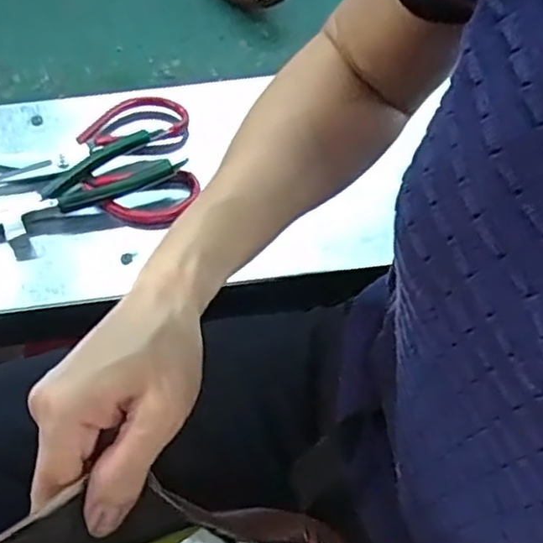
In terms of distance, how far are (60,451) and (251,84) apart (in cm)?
49.0

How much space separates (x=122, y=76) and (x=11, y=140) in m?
0.154

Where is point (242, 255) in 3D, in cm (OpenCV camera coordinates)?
(-1.7, -0.8, 33.9)

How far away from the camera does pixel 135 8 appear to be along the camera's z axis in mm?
750

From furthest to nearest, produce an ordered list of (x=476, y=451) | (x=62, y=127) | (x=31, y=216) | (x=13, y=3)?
(x=13, y=3) > (x=62, y=127) > (x=31, y=216) > (x=476, y=451)

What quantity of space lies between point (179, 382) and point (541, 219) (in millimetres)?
150

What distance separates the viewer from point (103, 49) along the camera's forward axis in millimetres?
698

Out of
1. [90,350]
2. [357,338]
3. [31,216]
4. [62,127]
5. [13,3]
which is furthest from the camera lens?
[13,3]

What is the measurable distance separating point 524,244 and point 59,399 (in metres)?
0.181

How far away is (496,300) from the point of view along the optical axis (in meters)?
0.211

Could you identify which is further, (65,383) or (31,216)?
(31,216)

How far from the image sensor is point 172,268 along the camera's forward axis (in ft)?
0.990

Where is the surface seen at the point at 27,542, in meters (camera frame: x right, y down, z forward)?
(-0.100, 0.112, 0.248)

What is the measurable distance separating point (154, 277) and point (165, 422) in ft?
0.233

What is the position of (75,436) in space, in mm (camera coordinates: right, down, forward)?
(-82, 69, 257)

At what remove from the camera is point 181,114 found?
59.5 centimetres

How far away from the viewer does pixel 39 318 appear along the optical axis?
0.507 m

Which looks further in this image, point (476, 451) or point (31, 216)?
point (31, 216)

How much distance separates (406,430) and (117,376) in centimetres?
13.8

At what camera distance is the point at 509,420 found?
219 millimetres

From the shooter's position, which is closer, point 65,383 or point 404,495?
point 65,383

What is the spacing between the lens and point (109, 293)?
51.7cm

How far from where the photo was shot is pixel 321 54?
0.395 metres
